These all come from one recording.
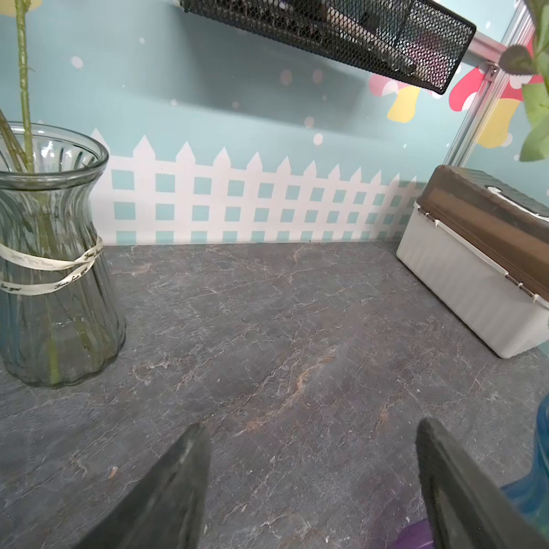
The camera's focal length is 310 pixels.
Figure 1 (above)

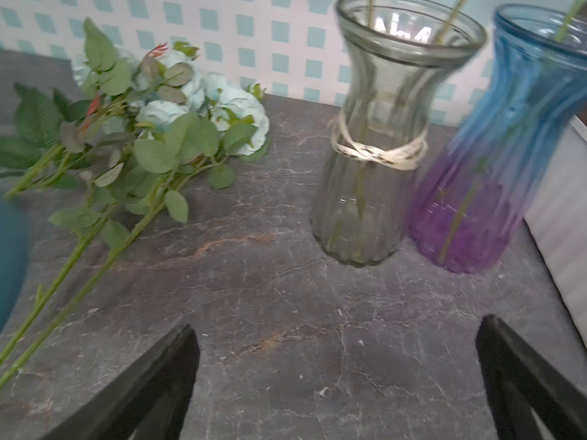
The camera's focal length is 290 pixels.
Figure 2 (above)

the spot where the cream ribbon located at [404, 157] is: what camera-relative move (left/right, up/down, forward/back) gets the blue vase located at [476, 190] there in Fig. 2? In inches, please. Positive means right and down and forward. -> [-2.9, -1.0, -1.5]
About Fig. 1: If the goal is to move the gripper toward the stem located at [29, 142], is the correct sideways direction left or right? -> left
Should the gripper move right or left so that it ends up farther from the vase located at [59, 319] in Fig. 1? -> right
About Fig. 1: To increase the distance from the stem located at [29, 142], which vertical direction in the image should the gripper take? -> down
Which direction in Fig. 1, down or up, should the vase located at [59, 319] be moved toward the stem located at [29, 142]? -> up
